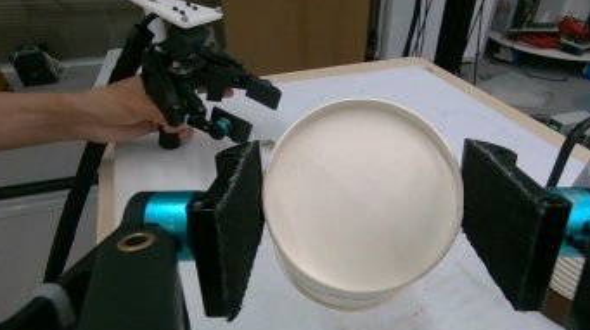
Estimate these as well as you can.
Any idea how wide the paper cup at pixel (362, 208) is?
Best guess: 55 millimetres.
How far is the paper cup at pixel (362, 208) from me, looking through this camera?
Estimated at 103 millimetres.
